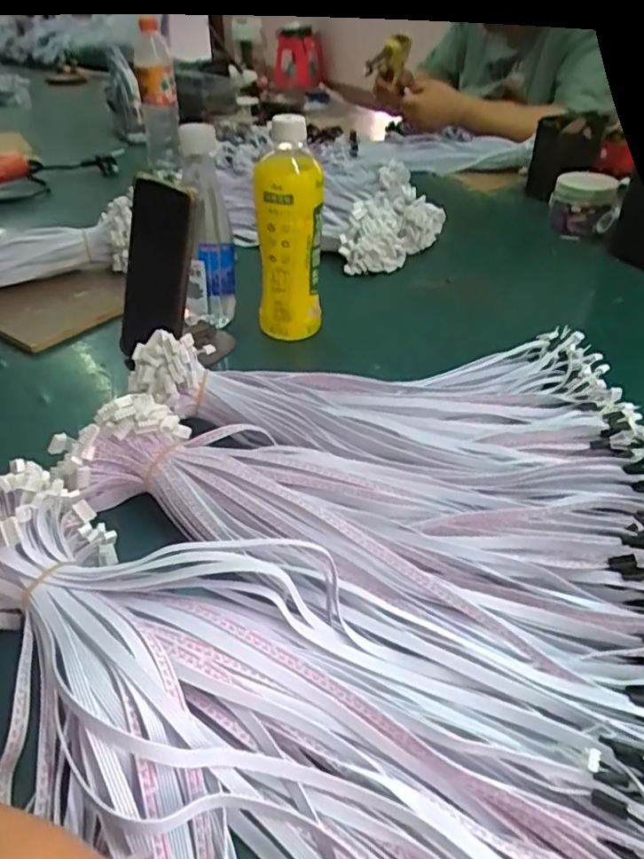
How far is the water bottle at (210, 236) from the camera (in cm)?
62.1
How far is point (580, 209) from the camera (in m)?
0.808
